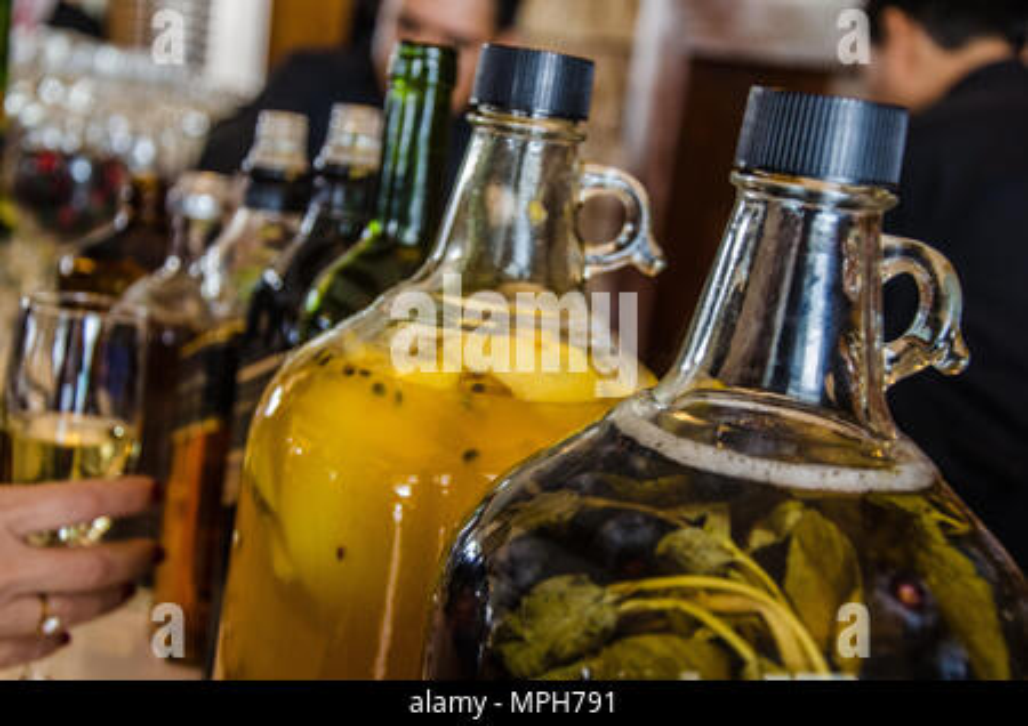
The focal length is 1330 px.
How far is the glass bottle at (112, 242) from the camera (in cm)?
103.8
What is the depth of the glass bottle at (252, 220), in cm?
81.0
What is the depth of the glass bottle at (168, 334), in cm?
86.0
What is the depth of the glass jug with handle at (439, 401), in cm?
49.4
